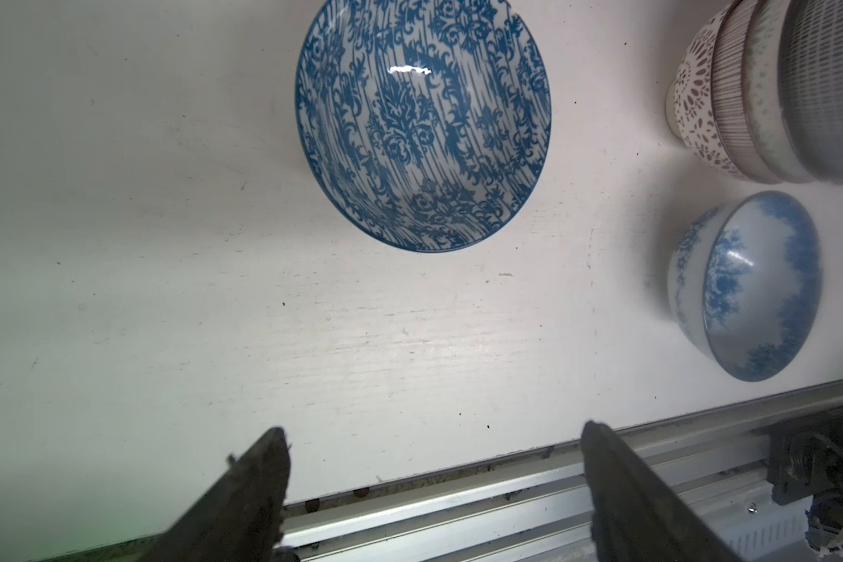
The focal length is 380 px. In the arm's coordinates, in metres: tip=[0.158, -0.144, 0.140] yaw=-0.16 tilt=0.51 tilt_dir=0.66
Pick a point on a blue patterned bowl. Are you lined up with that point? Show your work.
Blue patterned bowl: pixel (423, 103)
Where the gripper would land: (360, 299)
Error right in the picture ≈ 0.036 m
Error up in the picture ≈ 0.104 m
Picture right, in the arm's axes = (cos(yaw), sin(yaw)) = (cos(-0.16), sin(-0.16)) = (0.987, -0.159)
Picture up, in the arm's axes = (-sin(yaw), cos(yaw)) = (0.159, 0.987)
Move = error right × picture right + error up × picture up = 0.036 × (0.987, -0.159) + 0.104 × (0.159, 0.987) = (0.052, 0.097) m
New position = tip + move = (0.158, -0.144) + (0.052, 0.097) = (0.210, -0.047) m
Distance to move = √(0.052² + 0.097²) = 0.110 m
Lined up (within 0.02 m)? 0.110 ≥ 0.02, so no
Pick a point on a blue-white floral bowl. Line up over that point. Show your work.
Blue-white floral bowl: pixel (745, 269)
Where the gripper would land: (360, 299)
Error right in the picture ≈ 0.292 m
Error up in the picture ≈ -0.001 m
Picture right, in the arm's axes = (cos(yaw), sin(yaw)) = (cos(-0.16), sin(-0.16)) = (0.987, -0.159)
Picture up, in the arm's axes = (-sin(yaw), cos(yaw)) = (0.159, 0.987)
Move = error right × picture right + error up × picture up = 0.292 × (0.987, -0.159) + (-0.001) × (0.159, 0.987) = (0.288, -0.047) m
New position = tip + move = (0.158, -0.144) + (0.288, -0.047) = (0.446, -0.191) m
Distance to move = √(0.288² + (-0.047)²) = 0.292 m
Lined up to begin with (within 0.02 m)? 0.292 ≥ 0.02, so no
